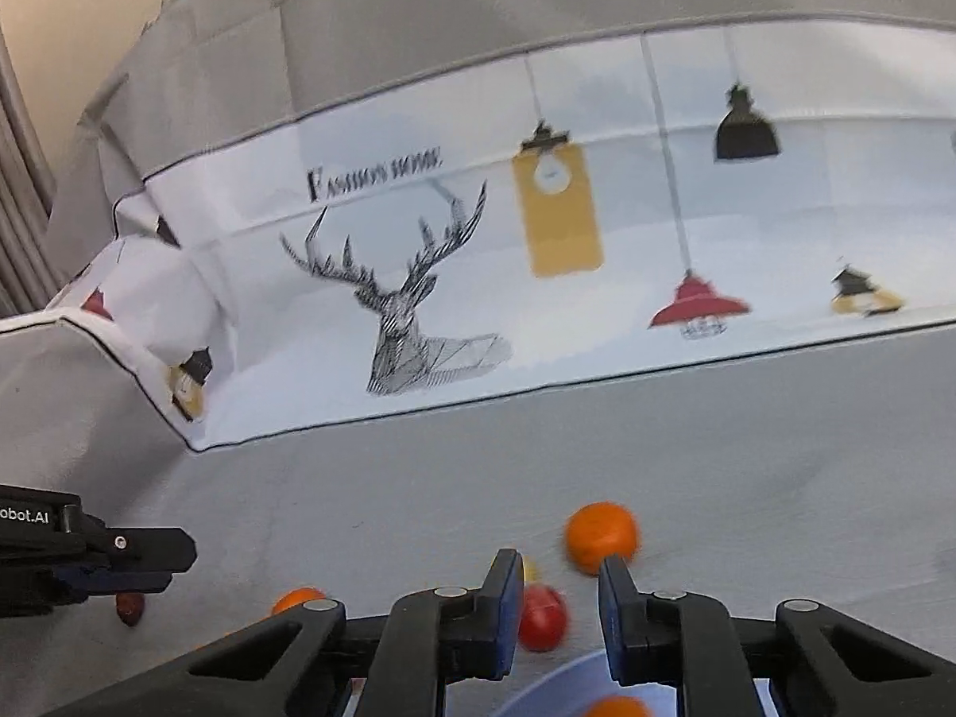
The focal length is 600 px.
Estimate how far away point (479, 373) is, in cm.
46.6
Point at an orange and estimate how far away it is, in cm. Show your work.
Location: (600, 531)
Opposite edges: (566, 549), (636, 521)
Apparent span = sqrt((636 - 566)^2 + (549 - 521)^2) = 75 px
Real span ≈ 3.9 cm
Distance = focal length * real span / apparent span = 600 * 3.9 / 75 = 31.2 cm
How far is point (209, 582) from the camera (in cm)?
35.2
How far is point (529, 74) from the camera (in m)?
0.43
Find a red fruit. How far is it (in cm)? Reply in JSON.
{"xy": [543, 624], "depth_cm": 27.8}
